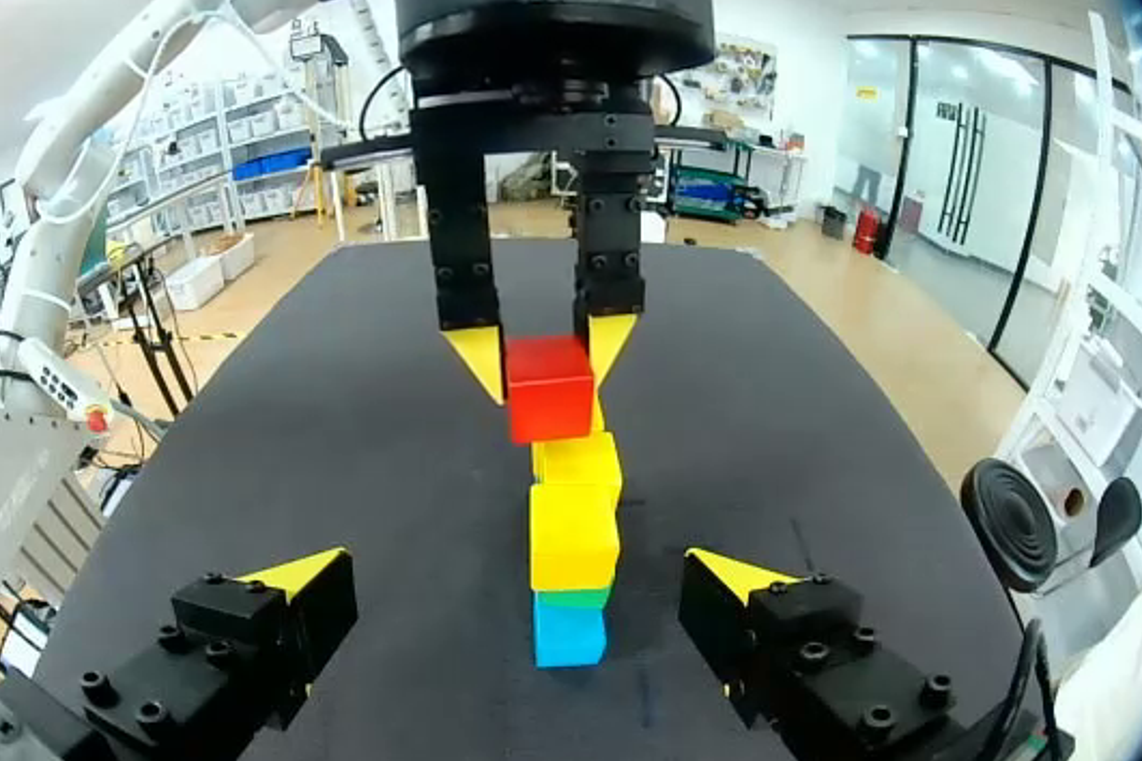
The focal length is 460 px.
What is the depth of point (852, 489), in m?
0.269
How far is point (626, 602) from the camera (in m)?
0.216
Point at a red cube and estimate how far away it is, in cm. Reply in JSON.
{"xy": [551, 385], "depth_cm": 16.3}
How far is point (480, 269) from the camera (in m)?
0.152
